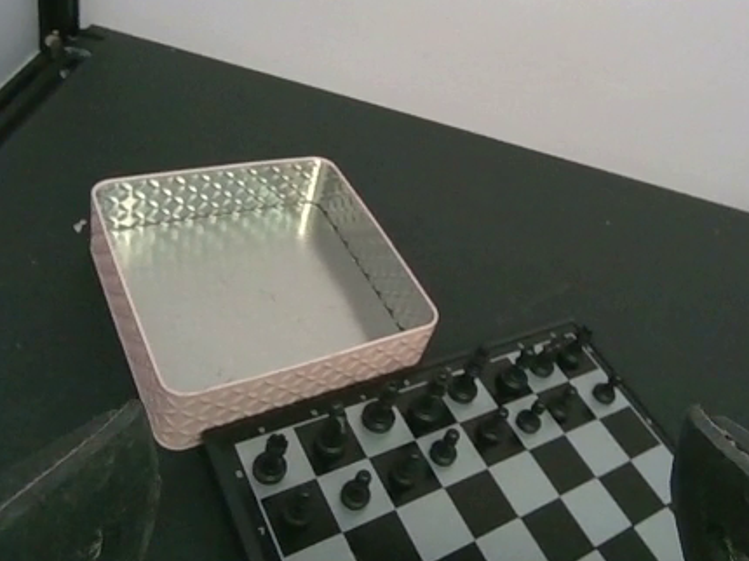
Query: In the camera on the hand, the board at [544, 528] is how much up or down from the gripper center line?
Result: Down 24.3 centimeters.
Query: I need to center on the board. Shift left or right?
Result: Right.
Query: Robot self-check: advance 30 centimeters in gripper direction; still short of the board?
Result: No.
